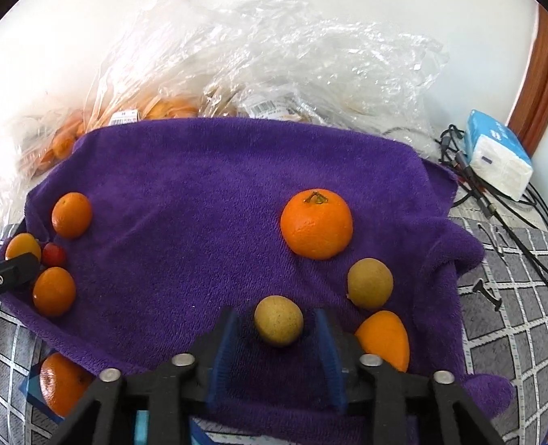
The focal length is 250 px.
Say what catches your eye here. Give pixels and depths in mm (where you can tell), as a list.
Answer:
- smaller orange (384, 338): 93 mm
- small red fruit (53, 254)
- purple towel (207, 200): 182 mm
- small yellow-brown fruit (278, 320): 108 mm
- blue tissue pack (499, 160)

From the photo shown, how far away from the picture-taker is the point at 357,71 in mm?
235

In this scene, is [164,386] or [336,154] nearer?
[164,386]

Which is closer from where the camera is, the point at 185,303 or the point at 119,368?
the point at 119,368

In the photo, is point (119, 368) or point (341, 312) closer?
point (119, 368)

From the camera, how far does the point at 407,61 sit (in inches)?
7.25

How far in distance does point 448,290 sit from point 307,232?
0.276 ft

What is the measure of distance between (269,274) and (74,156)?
234mm

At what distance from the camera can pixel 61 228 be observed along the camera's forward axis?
144 millimetres

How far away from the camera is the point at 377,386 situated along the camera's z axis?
57 millimetres

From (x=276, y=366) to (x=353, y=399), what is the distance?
0.059 meters

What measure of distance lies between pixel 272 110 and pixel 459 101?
325 millimetres

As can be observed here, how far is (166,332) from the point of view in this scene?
119 mm

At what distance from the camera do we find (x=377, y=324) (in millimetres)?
99

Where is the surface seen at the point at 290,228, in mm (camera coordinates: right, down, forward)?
(9, 3, 139)

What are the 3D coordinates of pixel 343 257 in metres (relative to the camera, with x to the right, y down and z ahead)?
(0.043, 0.021, 0.149)

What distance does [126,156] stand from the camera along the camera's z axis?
0.215m

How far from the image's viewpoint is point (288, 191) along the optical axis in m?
0.187
